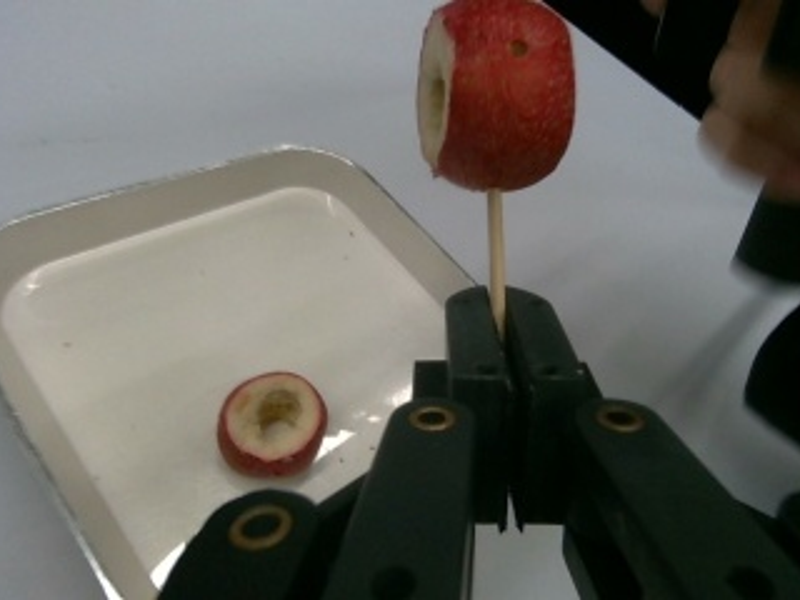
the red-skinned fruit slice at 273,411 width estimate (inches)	1.2
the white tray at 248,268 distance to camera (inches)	8.3
